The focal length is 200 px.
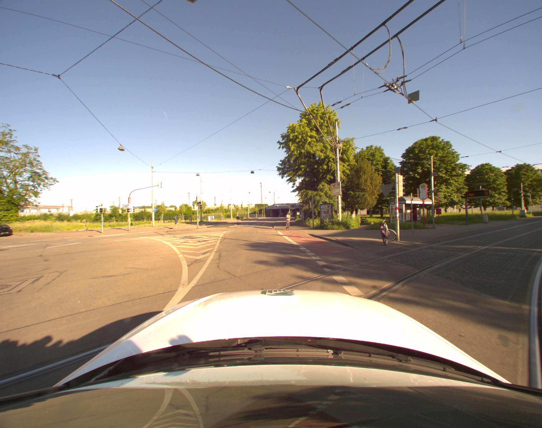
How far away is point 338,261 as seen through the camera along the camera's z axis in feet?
21.2

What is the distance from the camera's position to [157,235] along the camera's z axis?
593 inches

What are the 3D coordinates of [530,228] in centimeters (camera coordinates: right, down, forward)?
(2029, 121, 1610)

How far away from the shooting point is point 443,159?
31.7 metres

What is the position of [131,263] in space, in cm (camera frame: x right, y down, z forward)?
(-476, 166, 672)

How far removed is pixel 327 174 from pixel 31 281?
2364 cm

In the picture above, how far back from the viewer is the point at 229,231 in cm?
1982

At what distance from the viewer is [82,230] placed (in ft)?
89.1

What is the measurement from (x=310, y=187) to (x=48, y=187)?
4551 centimetres

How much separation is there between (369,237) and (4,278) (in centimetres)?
1399

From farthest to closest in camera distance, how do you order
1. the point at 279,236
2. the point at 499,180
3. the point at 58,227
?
the point at 499,180, the point at 58,227, the point at 279,236

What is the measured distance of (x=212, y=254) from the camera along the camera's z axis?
8.00 m

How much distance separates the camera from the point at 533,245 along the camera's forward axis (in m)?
8.51

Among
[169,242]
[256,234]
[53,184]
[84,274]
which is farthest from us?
[53,184]

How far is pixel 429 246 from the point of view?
29.8 ft

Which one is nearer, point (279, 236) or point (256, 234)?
point (279, 236)

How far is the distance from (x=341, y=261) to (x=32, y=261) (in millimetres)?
10553

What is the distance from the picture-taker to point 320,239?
12562 mm

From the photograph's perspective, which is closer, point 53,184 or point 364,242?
point 364,242

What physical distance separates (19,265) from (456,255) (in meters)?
14.5

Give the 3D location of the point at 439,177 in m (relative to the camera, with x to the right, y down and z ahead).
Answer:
(24.52, -5.13, 30.12)

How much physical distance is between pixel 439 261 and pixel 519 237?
31.8ft

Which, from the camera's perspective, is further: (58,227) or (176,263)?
(58,227)
